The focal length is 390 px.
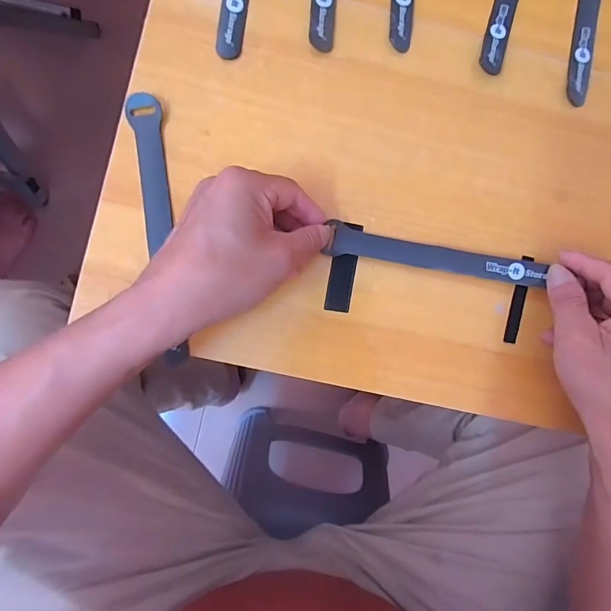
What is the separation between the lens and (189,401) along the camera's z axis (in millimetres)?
606

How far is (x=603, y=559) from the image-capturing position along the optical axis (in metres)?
0.268

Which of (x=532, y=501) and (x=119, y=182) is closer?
(x=119, y=182)

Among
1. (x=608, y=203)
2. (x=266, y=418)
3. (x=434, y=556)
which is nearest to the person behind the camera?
(x=608, y=203)

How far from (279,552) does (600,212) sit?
0.449m

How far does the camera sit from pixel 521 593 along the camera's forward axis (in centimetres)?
35.3

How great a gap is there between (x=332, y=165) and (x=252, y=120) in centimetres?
7.0

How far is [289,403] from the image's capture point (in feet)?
2.783

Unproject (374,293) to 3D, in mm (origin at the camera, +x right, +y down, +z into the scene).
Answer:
(55, -10, 303)

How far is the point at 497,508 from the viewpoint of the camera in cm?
37.2

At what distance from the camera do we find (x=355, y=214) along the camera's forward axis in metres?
0.302

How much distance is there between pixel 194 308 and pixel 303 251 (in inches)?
3.02

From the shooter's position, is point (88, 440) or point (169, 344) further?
point (88, 440)

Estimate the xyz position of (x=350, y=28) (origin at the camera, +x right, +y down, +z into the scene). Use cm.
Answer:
(3.6, -22.2, 29.7)

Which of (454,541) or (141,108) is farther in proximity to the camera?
(454,541)

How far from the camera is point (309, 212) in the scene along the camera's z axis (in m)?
0.271

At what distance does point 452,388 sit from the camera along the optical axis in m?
0.300

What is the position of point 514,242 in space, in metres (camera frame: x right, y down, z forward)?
(0.169, -0.052, 0.297)

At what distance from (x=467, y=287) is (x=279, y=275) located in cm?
15.7

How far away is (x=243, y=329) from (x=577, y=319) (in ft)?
0.779

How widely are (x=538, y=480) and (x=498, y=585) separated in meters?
0.101

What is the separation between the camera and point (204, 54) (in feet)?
0.993

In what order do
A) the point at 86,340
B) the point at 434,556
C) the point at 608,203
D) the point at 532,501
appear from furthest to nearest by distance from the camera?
the point at 434,556 → the point at 532,501 → the point at 608,203 → the point at 86,340
